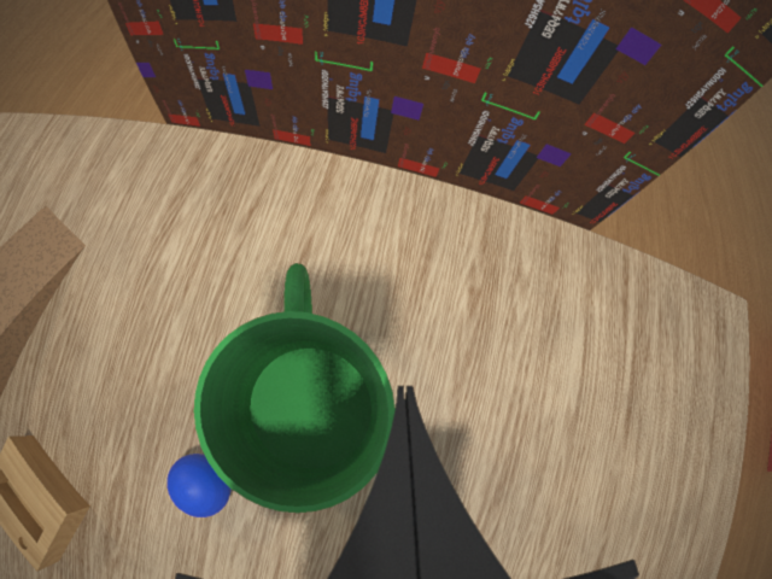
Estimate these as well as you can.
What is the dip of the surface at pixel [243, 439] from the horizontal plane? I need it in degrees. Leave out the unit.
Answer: 90
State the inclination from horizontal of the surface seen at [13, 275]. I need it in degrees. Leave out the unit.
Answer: 18
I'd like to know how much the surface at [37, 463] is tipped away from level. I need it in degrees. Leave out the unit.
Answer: 90
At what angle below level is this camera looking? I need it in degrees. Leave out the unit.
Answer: 72
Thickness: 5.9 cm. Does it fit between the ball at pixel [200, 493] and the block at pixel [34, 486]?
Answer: yes
